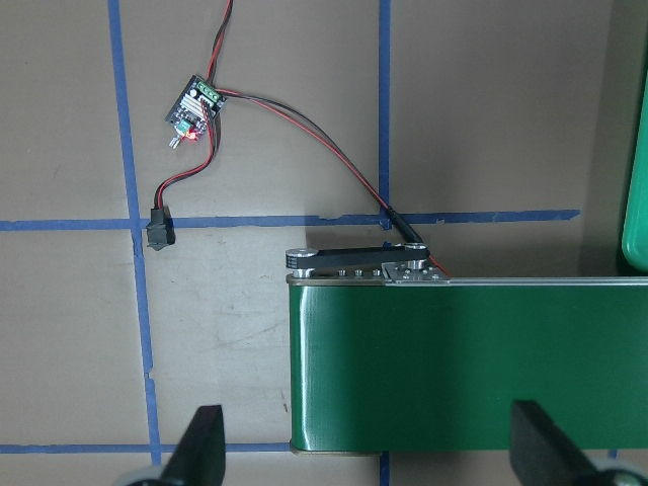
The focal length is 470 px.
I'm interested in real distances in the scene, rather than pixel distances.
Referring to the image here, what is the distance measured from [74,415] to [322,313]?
302 millimetres

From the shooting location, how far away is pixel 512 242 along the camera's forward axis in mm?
452

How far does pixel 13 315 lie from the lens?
1.531 feet

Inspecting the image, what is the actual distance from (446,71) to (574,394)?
0.998 ft

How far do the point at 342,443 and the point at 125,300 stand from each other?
0.819 feet

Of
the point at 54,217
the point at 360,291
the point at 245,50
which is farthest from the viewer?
the point at 54,217

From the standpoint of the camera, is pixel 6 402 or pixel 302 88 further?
pixel 6 402

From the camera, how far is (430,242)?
45.2cm

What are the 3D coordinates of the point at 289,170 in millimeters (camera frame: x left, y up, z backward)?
(35, 70, -440)

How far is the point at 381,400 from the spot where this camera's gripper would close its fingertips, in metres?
0.254

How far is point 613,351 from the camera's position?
395 mm

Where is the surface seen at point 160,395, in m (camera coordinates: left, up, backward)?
(0.170, -0.154, -0.481)

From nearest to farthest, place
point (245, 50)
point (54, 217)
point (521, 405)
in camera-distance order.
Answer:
point (521, 405), point (245, 50), point (54, 217)

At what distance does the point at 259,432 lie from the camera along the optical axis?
48.8 cm

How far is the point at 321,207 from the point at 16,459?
421 millimetres

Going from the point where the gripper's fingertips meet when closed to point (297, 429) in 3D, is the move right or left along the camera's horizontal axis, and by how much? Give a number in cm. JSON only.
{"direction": "left", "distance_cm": 3.8}

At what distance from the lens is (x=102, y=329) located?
46.9 centimetres

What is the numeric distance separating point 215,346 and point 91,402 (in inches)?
5.67

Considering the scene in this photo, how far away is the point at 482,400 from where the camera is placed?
0.401 m

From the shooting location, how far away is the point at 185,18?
41.6 cm

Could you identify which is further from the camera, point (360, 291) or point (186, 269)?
point (186, 269)

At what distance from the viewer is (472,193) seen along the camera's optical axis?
1.455 feet

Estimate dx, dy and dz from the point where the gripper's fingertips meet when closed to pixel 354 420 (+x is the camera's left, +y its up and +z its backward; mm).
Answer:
(-12, -94, -243)

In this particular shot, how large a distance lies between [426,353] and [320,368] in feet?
0.295

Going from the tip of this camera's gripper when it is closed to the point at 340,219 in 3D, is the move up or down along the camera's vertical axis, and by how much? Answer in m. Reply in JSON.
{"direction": "up", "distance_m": 0.082}

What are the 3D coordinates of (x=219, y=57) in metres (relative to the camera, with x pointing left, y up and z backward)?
(0.096, 0.169, -0.421)
